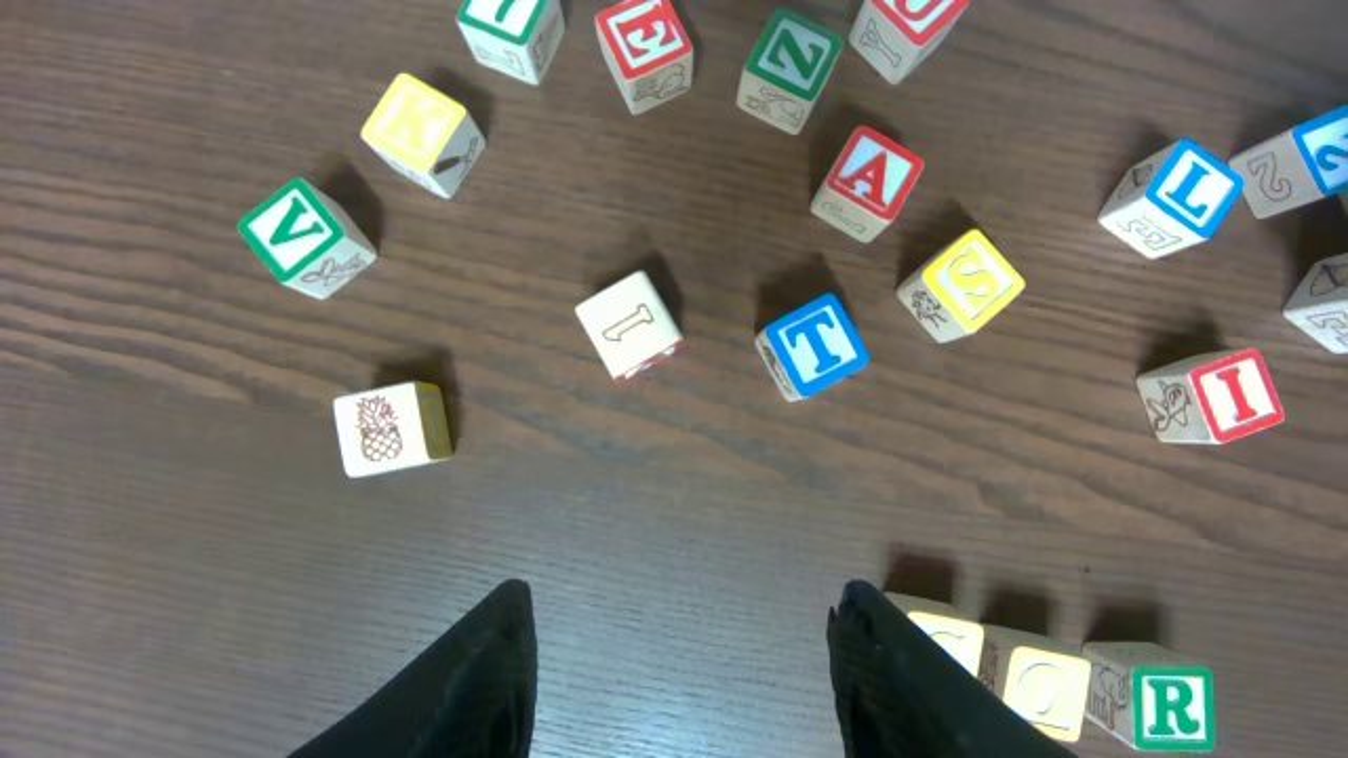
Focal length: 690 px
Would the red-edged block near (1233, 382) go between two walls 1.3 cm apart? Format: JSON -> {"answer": false}
